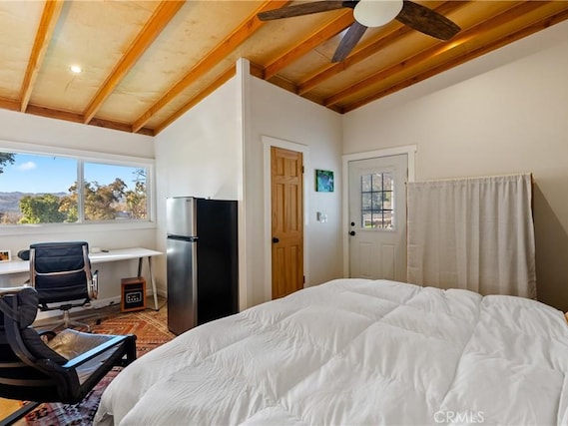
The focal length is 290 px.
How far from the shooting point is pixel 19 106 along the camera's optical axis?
3.46 meters

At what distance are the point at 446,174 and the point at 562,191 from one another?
3.48 feet

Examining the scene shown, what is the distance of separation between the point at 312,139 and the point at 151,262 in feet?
9.31

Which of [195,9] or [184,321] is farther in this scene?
[184,321]

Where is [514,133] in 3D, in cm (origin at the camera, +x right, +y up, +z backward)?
(248, 86, -305)

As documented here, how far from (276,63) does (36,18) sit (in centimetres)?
205

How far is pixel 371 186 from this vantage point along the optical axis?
4183mm

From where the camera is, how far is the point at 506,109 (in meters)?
3.09

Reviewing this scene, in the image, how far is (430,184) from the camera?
339 centimetres

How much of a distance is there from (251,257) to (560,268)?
10.4 feet

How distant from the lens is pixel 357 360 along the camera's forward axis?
1232 millimetres

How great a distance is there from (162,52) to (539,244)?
4.26m

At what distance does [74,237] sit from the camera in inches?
150

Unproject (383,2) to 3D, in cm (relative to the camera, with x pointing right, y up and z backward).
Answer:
(63, 132, -179)

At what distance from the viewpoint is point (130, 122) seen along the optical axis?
14.2 ft

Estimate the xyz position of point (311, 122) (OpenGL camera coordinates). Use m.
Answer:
(0.39, 1.27, -4.01)

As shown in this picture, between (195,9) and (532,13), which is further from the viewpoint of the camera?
(532,13)

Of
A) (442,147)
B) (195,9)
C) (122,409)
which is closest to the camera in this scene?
(122,409)

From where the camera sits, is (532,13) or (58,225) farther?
(58,225)

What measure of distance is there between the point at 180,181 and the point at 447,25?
350 centimetres

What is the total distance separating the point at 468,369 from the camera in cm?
113

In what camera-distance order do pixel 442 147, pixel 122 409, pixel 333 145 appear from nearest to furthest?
pixel 122 409
pixel 442 147
pixel 333 145

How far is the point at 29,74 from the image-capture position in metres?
2.89
